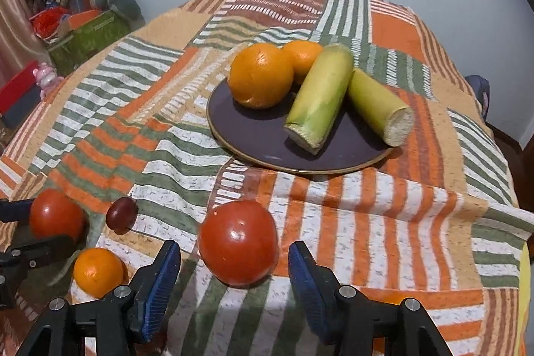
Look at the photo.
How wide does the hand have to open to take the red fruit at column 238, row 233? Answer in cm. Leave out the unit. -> 4.3
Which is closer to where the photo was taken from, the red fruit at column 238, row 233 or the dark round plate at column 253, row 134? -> red fruit
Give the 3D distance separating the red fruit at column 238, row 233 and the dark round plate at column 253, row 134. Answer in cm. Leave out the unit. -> 10.8
